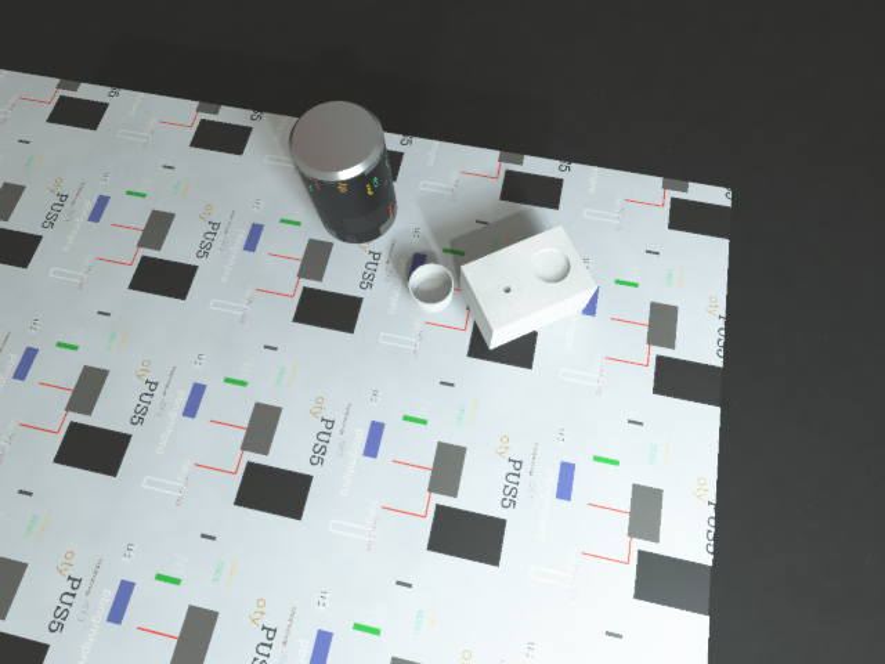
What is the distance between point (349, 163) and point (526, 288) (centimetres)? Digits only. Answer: 17
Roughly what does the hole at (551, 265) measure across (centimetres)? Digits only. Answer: 3
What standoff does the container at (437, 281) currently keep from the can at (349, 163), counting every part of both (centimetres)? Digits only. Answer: 6
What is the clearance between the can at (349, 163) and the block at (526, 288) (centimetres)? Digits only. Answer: 9
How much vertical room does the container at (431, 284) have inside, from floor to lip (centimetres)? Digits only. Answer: 2
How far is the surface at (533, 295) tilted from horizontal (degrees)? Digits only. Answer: 0
